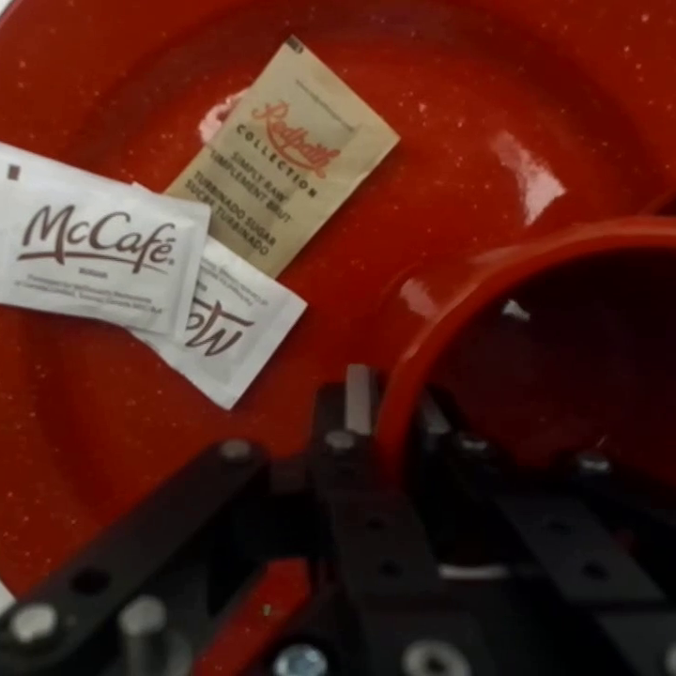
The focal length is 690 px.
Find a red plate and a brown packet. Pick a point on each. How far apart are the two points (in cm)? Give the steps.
Red plate: pixel (560, 104), depth: about 19.5 cm
Brown packet: pixel (301, 142), depth: about 20.0 cm
Difference in the image plane: about 7.3 cm
Depth difference = 20.0 - 19.5 = 0.5 cm
Straight-line distance = sqrt(difference in the image plane^2 + depth difference^2) = sqrt(7.3^2 + 0.5^2) = 7.3 cm
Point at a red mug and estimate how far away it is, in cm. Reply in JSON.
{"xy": [635, 336], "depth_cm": 20.4}
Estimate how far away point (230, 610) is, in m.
0.117
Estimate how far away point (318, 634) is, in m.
0.087
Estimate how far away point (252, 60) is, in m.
0.198
